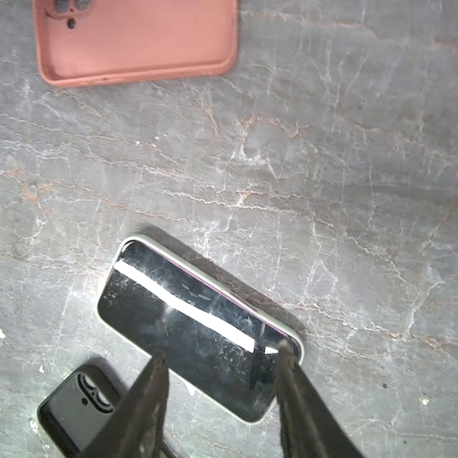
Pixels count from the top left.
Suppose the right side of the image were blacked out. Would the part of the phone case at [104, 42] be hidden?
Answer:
no
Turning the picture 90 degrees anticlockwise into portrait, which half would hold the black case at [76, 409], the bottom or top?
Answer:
bottom
